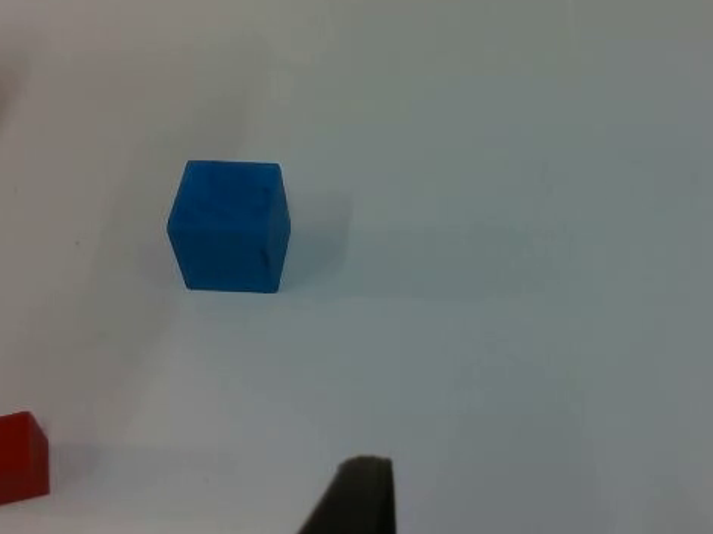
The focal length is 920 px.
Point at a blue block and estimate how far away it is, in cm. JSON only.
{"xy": [229, 226], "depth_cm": 46.1}
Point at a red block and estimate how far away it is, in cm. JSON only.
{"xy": [3, 457], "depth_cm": 40.1}
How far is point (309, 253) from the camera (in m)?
0.515
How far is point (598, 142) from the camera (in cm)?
57.5
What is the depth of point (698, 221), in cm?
53.2
